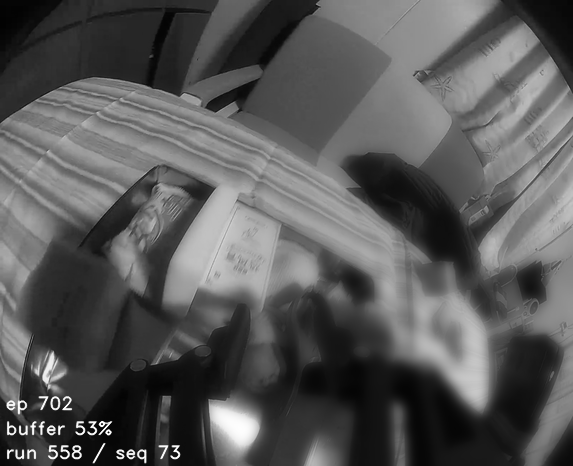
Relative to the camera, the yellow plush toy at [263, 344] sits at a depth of 15.5 cm.
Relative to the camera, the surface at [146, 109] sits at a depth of 27.0 cm.
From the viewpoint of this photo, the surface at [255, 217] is 20.6 cm away.
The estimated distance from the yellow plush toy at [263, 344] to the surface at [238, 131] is 34.1 cm.
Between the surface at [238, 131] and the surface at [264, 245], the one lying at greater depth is the surface at [238, 131].
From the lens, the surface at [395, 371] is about 6.9 cm away.
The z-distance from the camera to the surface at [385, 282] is 32.5 cm.
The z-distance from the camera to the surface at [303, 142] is 81.8 cm.
